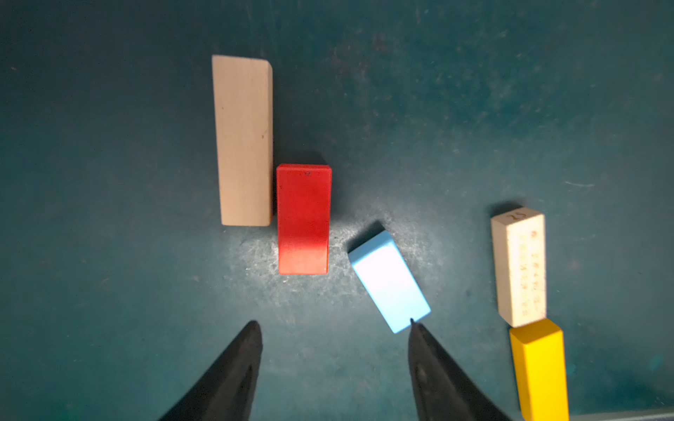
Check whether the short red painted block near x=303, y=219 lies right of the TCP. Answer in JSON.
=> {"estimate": false}
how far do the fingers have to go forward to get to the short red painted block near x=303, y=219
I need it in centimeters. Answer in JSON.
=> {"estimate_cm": 4.1}
